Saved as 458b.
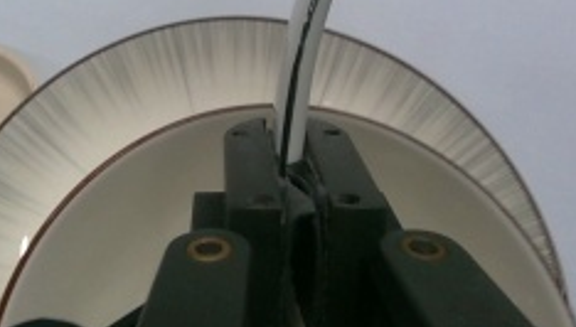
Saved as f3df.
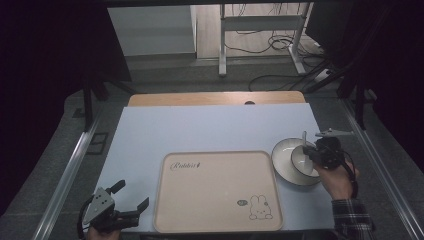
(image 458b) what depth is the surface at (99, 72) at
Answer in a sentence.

The surface at (99, 72) sits about 17.9 centimeters away.

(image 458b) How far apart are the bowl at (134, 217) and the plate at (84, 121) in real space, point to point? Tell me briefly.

Looks like 7.3 centimeters.

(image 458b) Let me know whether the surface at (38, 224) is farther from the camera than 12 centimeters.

yep

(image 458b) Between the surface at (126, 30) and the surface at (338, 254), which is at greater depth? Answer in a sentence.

The surface at (126, 30) lies farther out.

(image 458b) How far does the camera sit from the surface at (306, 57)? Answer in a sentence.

It's roughly 9.9 centimeters from the lens.

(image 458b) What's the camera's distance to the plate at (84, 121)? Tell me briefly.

18.1 centimeters from the camera.

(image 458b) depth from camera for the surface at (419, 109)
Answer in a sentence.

That's 18.5 centimeters.

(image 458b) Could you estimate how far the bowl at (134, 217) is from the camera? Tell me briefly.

12.3 centimeters from the camera.

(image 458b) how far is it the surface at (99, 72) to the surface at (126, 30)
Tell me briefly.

Approximately 4.9 centimeters.

